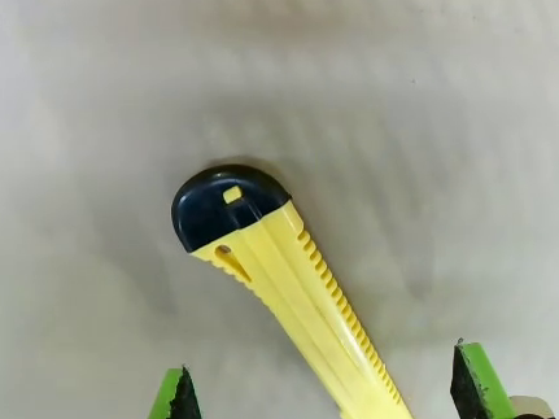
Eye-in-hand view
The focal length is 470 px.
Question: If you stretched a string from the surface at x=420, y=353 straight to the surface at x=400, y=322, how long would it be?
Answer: Estimated: 19 millimeters.

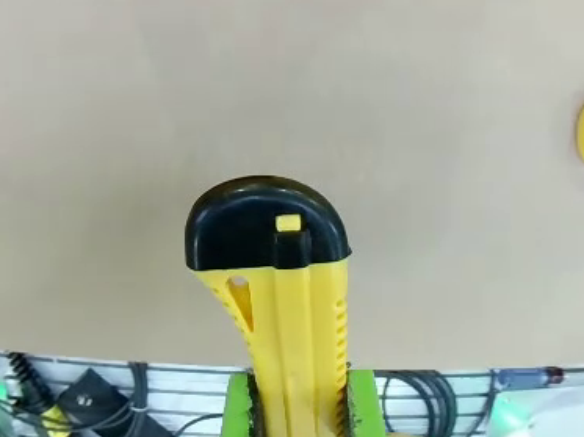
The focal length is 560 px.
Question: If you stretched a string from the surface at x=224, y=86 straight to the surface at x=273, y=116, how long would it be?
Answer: Estimated: 39 millimeters.

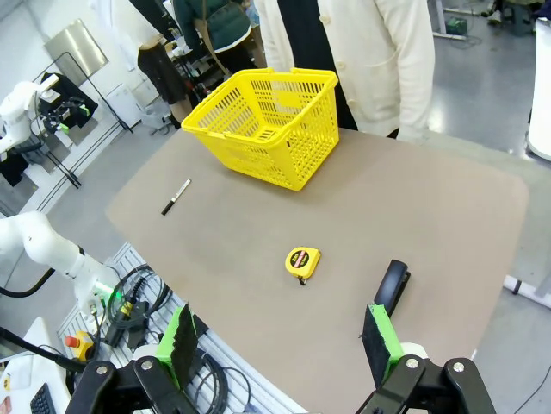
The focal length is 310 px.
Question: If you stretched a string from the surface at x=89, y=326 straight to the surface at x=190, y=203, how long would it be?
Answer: Estimated: 492 millimeters.

